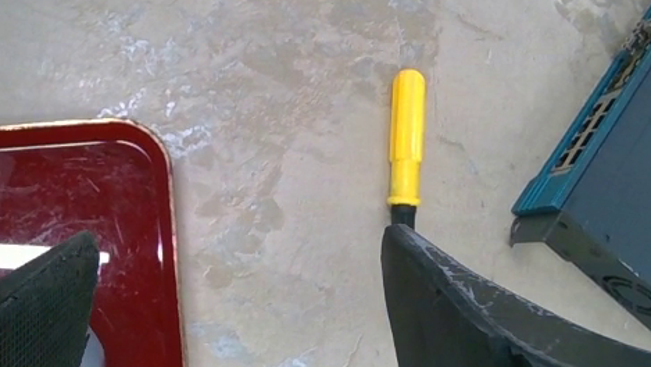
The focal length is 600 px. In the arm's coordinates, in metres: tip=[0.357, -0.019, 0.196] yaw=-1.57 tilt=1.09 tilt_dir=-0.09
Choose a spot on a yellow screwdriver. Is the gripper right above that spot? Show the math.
Yellow screwdriver: at (407, 117)
Going straight down, the gripper lands at: (200, 266)
Gap right in the image ≈ 0.115 m
Gap up in the image ≈ 0.085 m
Image right, in the arm's axes = (cos(yaw), sin(yaw)) = (cos(-1.57), sin(-1.57)) = (0.001, -1.000)
Image up, in the arm's axes = (-sin(yaw), cos(yaw)) = (1.000, 0.001)
Move = gap right × image right + gap up × image up = 0.115 × (0.001, -1.000) + 0.085 × (1.000, 0.001) = (0.085, -0.115) m
Goal = tip + move = (0.357, -0.019) + (0.085, -0.115) = (0.442, -0.134) m
Distance to move = √(0.085² + (-0.115)²) = 0.143 m
Lined up (within 0.02 m)? 0.143 ≥ 0.02, so no
